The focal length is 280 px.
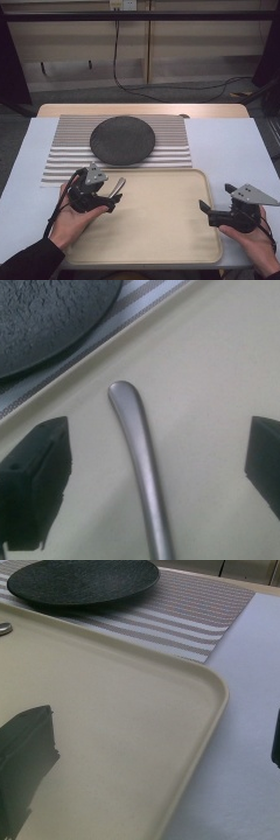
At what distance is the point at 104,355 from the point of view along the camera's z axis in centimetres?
18.5

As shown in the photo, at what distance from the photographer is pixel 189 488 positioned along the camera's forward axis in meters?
0.148

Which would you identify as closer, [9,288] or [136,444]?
[136,444]

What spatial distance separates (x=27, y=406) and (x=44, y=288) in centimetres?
12.2

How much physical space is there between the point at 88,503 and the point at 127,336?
114 millimetres

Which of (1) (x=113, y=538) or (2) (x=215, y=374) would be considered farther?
(2) (x=215, y=374)

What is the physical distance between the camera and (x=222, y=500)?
0.474ft

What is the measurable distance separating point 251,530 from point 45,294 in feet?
0.729

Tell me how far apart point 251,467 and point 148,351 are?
11.9 centimetres

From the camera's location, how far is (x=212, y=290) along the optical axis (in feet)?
0.731

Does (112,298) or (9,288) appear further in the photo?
(9,288)

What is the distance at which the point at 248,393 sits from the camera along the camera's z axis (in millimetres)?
175

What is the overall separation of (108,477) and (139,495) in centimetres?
1.9

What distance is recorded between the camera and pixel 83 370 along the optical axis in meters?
0.179

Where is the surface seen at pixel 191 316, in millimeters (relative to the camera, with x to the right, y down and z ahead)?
(39, -79, 210)

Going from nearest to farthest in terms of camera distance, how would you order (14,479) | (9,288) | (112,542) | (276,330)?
(14,479) < (112,542) < (276,330) < (9,288)

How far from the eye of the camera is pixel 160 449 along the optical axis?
159 millimetres

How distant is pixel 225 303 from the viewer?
0.216 meters

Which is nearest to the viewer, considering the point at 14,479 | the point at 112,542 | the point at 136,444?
the point at 14,479

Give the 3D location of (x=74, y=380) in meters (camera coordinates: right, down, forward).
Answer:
(-0.042, -0.026, 0.177)

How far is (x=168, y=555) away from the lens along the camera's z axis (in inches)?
5.21

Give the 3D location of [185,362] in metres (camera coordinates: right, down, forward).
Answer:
(0.031, -0.039, 0.189)
